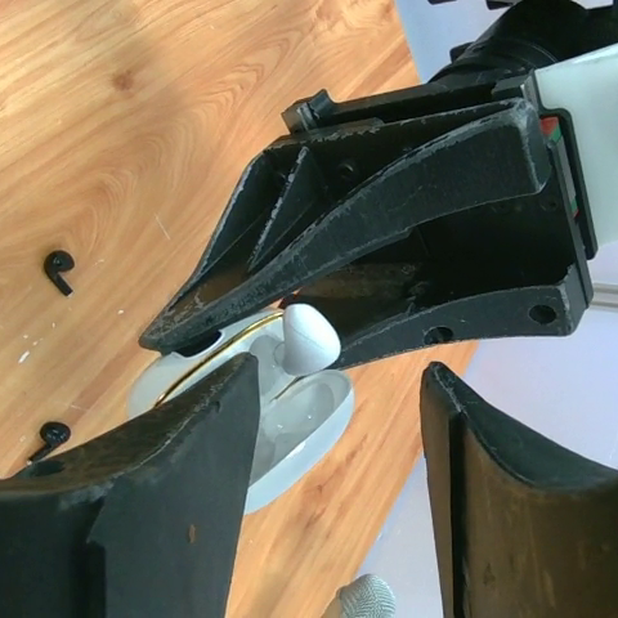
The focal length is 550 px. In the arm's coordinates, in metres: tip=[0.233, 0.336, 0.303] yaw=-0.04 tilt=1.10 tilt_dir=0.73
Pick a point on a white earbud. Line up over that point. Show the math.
White earbud: at (310, 348)
Going straight down, the gripper lands at: (298, 363)
Error right in the picture ~ 0.004 m
Error up in the picture ~ 0.004 m
Picture right, in the arm's axes = (cos(yaw), sin(yaw)) = (cos(-0.04), sin(-0.04)) = (0.999, -0.040)
Picture up, in the arm's axes = (-sin(yaw), cos(yaw)) = (0.040, 0.999)
Move = error right * picture right + error up * picture up = 0.004 * (0.999, -0.040) + 0.004 * (0.040, 0.999) = (0.004, 0.004) m
Goal = tip + move = (0.233, 0.336) + (0.004, 0.004) = (0.237, 0.340) m
Length of the move = sqrt(0.004**2 + 0.004**2) = 0.006 m
Lined up before moving (within 0.02 m)? 0.006 < 0.02, so yes
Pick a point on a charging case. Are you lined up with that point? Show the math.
Charging case: at (307, 404)
Going straight down, the gripper lands at: (298, 363)
Error right in the picture ~ -0.001 m
Error up in the picture ~ -0.011 m
Picture right, in the arm's axes = (cos(yaw), sin(yaw)) = (cos(-0.04), sin(-0.04)) = (0.999, -0.040)
Picture up, in the arm's axes = (-sin(yaw), cos(yaw)) = (0.040, 0.999)
Move = error right * picture right + error up * picture up = -0.001 * (0.999, -0.040) + (-0.011) * (0.040, 0.999) = (-0.001, -0.011) m
Goal = tip + move = (0.233, 0.336) + (-0.001, -0.011) = (0.232, 0.325) m
Length of the move = sqrt((-0.001)**2 + (-0.011)**2) = 0.011 m
Lined up (within 0.02 m)? 0.011 < 0.02, so yes
